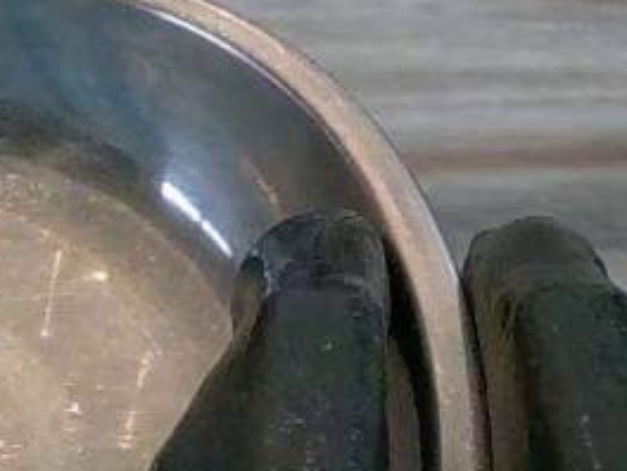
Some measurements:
What is the distance between the camera and pixel <274, 253>?
Options: 2.9 cm | 9.1 cm | 5.1 cm
9.1 cm
Is pixel <143, 405> nearer the camera than pixel <374, 448> is?
Options: No | Yes
No
Pixel <397, 8> is how far from pixel <143, 405>?
Options: 10.0 cm | 14.5 cm
14.5 cm
Camera-to-pixel <203, 424> range?
Options: 2.7 cm | 4.3 cm | 6.9 cm
6.9 cm
